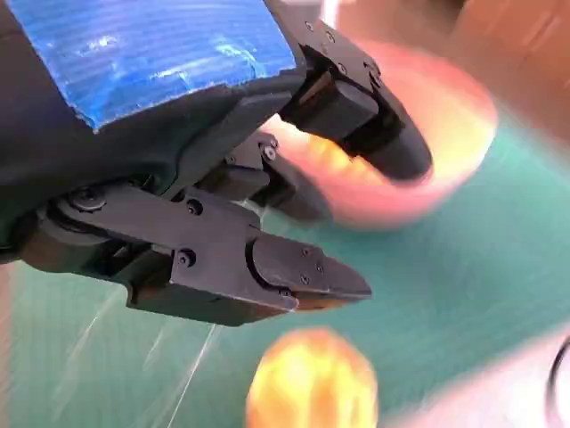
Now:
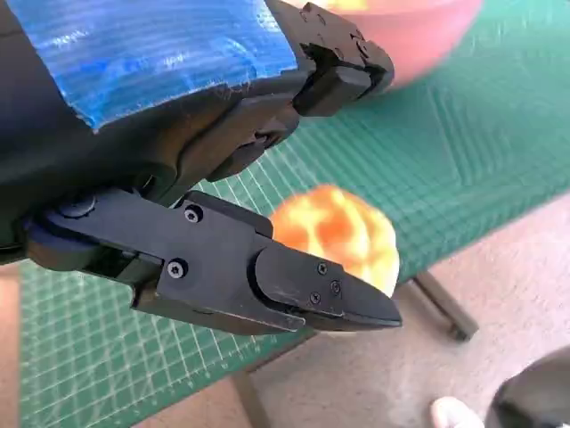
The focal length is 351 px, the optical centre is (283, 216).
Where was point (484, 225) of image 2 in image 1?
[452, 366]
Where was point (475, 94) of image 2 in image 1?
[457, 227]
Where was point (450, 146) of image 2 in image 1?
[431, 279]
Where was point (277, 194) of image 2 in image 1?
hidden
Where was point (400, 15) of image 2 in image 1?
hidden
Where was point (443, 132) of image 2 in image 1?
[427, 262]
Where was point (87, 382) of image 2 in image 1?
out of view
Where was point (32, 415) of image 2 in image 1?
out of view
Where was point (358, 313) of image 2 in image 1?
on the gripper
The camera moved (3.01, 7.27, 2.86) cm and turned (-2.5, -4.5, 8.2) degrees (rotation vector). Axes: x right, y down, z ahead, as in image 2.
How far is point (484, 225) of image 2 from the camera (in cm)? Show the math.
In image 1: (452, 366)
Lens distortion: small
Corrected for the turn = (452, 366) rotated by (2.5, 4.5, -8.2) degrees = (504, 326)
Parallax in y = 326 − 225 = 101 px
Pixels from centre = 326 − 216 = 110 px
Depth = (focal length × move down − pixels from centre × move ahead) ÷ parallax = (351 × 7.27 − 110 × 2.86) ÷ 101 = (2551.77 − 314.6) ÷ 101 = 2237.17 ÷ 101 = 22.2 cm
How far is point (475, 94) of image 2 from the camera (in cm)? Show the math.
In image 1: (457, 227)
Lens distortion: small
Corrected for the turn = (457, 227) rotated by (2.5, 4.5, -8.2) degrees = (492, 184)
Parallax in y = 184 − 94 = 90 px
Pixels from centre = 184 − 216 = -32 px
Depth = (focal length × move down − pixels from centre × move ahead) ÷ parallax = (351 × 7.27 − (-32) × 2.86) ÷ 90 = (2551.77 − (-91.52)) ÷ 90 = 2643.29 ÷ 90 = 29.4 cm
